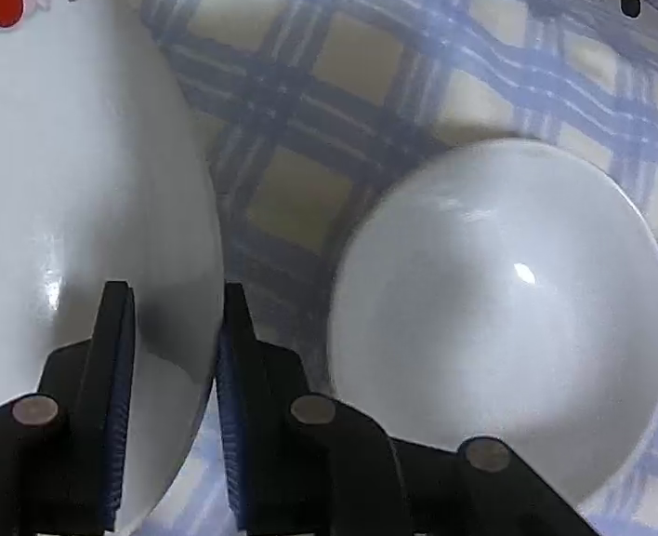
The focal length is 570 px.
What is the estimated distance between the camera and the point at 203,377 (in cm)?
11.1

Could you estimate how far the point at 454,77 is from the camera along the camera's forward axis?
210mm

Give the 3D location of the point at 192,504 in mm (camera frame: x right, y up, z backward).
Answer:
(-41, -83, -182)

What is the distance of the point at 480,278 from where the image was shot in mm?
203

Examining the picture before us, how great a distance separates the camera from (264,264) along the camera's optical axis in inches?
7.58

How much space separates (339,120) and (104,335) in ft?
0.427

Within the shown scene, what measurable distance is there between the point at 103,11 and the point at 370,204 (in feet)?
0.379

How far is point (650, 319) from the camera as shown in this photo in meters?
0.165

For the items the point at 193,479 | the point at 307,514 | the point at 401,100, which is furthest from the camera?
the point at 401,100

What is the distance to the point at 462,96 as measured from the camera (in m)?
0.210

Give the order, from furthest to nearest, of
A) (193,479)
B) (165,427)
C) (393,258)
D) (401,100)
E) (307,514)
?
(401,100) > (193,479) > (393,258) > (165,427) > (307,514)

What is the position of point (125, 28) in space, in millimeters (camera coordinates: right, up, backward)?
(-44, 53, -112)

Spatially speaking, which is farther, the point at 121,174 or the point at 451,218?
the point at 451,218

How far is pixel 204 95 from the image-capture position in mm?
195

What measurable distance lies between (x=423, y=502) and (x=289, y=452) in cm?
2.1

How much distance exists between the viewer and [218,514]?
183mm

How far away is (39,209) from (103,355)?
6.1 cm

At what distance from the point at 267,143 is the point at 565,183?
0.335 ft

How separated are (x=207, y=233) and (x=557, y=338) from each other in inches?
5.83

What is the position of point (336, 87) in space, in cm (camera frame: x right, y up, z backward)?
(0.4, 6.5, -20.1)

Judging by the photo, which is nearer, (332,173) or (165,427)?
(165,427)

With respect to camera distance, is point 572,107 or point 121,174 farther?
point 572,107

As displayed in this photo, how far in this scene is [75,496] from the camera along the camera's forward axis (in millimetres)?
66
